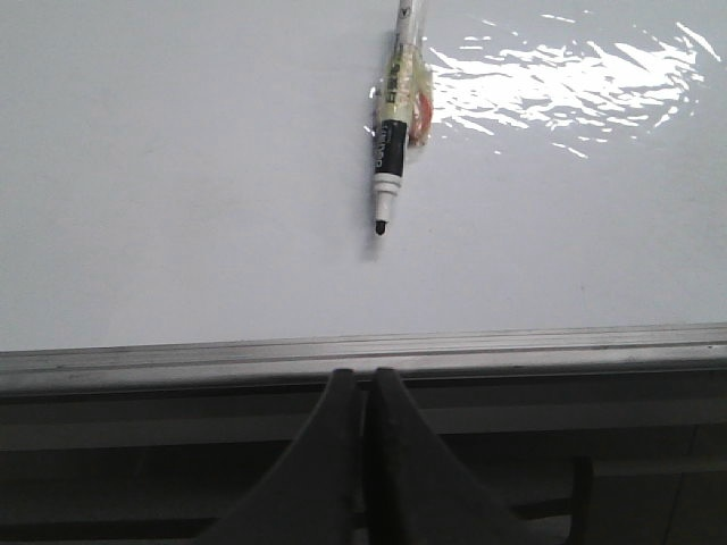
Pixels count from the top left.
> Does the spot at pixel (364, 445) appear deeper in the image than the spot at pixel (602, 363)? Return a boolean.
False
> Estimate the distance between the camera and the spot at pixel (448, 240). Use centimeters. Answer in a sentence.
The camera is 29.1 centimetres from the spot at pixel (448, 240).
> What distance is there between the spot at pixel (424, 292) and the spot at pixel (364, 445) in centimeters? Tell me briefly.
Looks like 18.3 centimetres.
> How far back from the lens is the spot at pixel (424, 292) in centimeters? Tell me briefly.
28.5 centimetres, roughly.
